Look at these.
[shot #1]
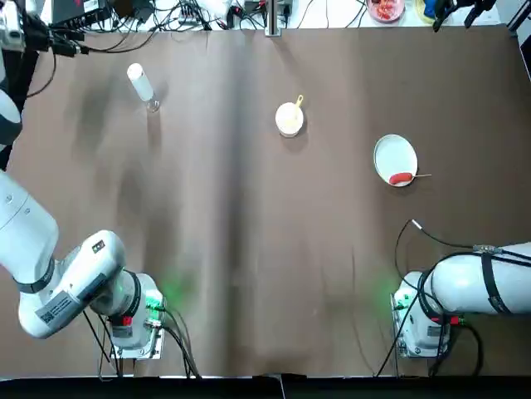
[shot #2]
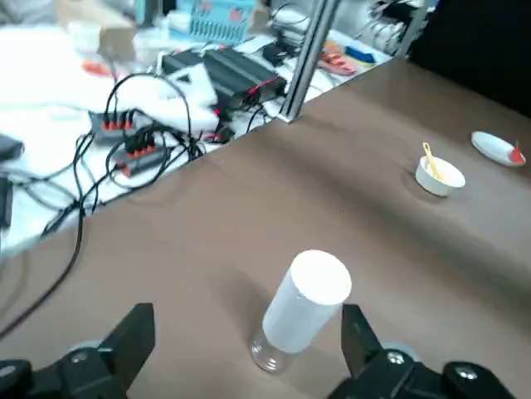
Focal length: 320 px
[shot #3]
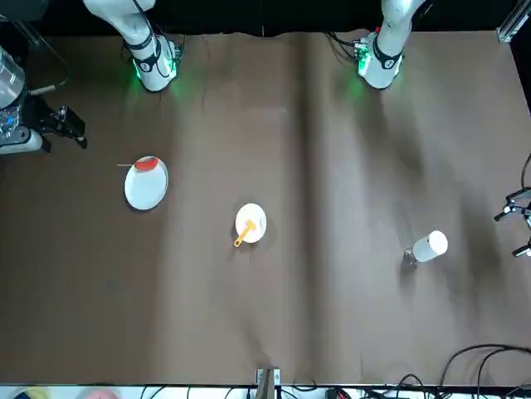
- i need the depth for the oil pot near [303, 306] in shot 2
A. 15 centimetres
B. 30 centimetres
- B
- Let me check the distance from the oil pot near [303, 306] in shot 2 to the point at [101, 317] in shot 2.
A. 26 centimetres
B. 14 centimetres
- A
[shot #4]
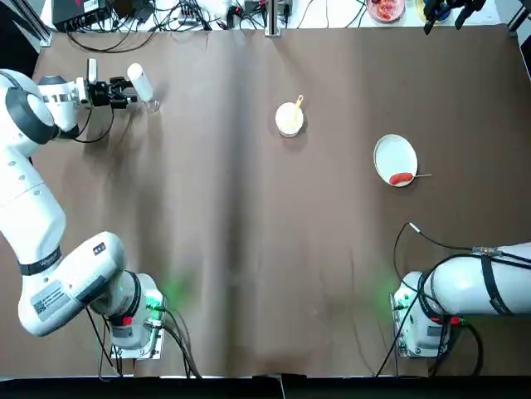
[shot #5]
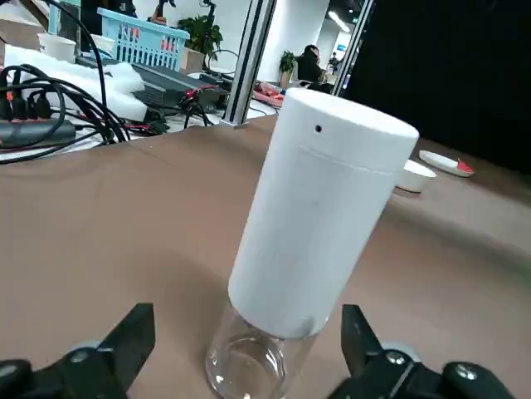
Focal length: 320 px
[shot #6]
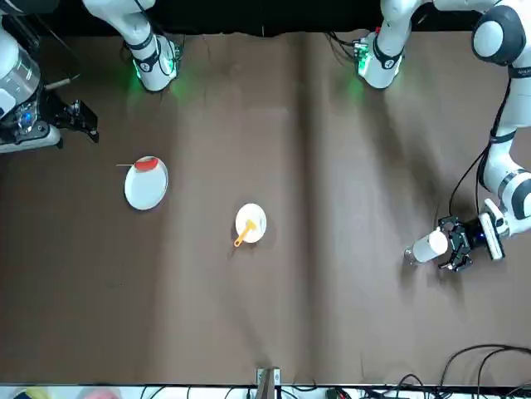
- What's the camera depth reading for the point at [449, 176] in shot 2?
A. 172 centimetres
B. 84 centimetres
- B
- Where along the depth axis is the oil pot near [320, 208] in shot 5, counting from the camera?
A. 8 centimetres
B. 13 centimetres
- B
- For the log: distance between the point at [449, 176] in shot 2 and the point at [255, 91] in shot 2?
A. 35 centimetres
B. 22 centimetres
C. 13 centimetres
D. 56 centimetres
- D
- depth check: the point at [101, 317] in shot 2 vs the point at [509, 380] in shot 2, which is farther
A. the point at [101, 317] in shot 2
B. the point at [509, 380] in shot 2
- B
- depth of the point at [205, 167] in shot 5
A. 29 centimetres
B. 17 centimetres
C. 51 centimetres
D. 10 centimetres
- C
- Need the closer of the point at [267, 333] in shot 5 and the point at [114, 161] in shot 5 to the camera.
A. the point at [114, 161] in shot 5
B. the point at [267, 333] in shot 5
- B
